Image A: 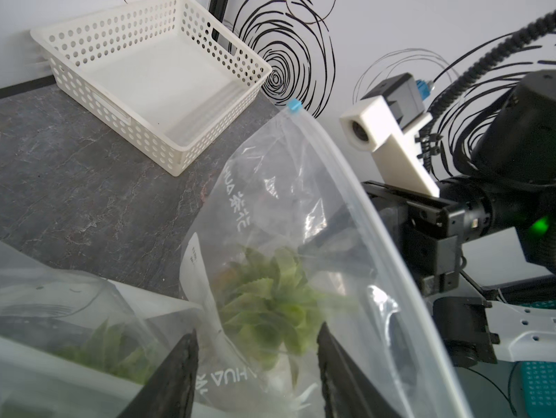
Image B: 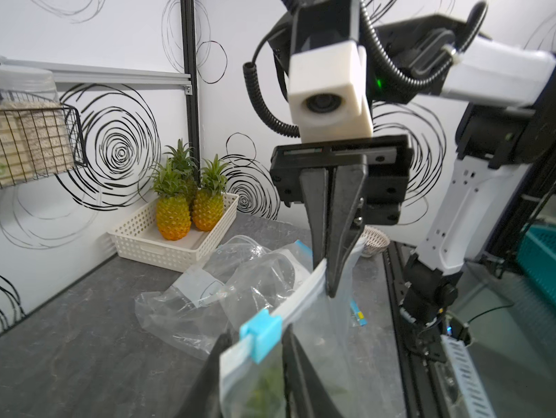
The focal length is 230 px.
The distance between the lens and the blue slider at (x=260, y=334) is 76 mm.
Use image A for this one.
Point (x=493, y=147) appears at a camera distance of 199 mm.
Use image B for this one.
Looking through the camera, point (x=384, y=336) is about 507 mm away.
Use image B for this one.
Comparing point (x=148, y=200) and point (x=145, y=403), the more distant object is point (x=148, y=200).
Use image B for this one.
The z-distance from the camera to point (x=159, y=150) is 737 mm.
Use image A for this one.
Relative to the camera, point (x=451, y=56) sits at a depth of 468 mm.
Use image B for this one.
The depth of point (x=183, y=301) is 446 mm.
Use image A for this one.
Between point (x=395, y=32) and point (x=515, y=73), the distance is 211 mm.
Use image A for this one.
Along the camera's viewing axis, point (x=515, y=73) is 445 mm out.
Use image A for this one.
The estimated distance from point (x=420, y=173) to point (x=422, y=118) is 37 mm.
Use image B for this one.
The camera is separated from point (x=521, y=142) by 354 mm.
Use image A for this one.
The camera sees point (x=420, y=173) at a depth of 185 mm.
